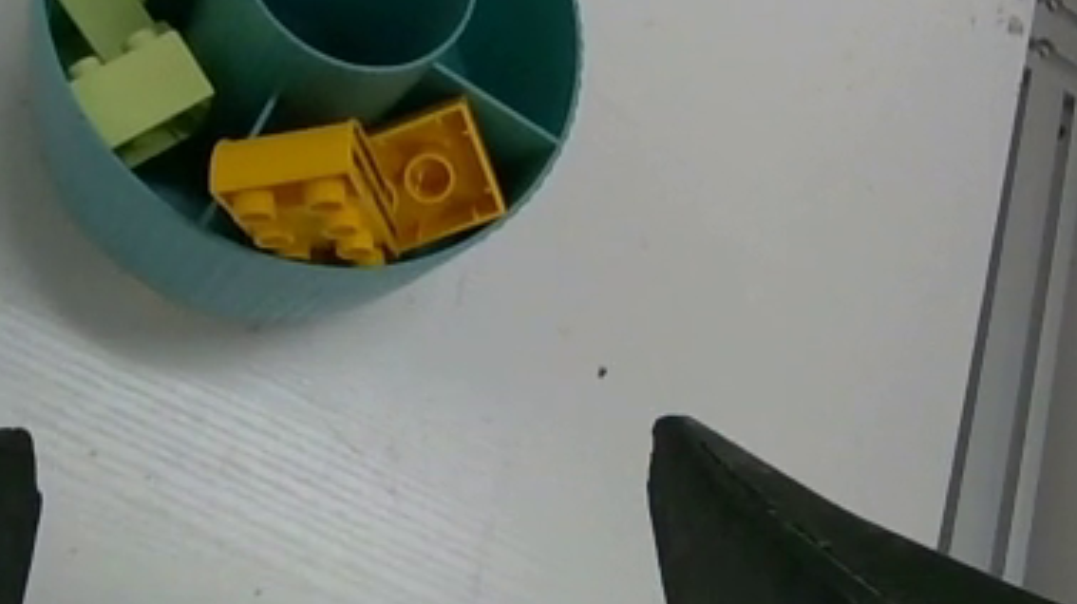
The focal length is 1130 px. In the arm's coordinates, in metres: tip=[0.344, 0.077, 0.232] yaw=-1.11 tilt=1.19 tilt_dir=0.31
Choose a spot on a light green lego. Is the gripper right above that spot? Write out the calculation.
Light green lego: pixel (143, 101)
Where the gripper would land: (128, 557)
Gap right in the image ≈ -0.013 m
Gap up in the image ≈ 0.104 m
Image right, in the arm's axes = (cos(yaw), sin(yaw)) = (cos(-1.11), sin(-1.11)) = (0.445, -0.896)
Image up, in the arm's axes = (-sin(yaw), cos(yaw)) = (0.896, 0.445)
Move = gap right × image right + gap up × image up = -0.013 × (0.445, -0.896) + 0.104 × (0.896, 0.445) = (0.087, 0.058) m
Target = tip + move = (0.344, 0.077) + (0.087, 0.058) = (0.431, 0.135) m
Length of the move = √(0.087² + 0.058²) = 0.105 m
Lined up (within 0.02 m)? 0.105 ≥ 0.02, so no
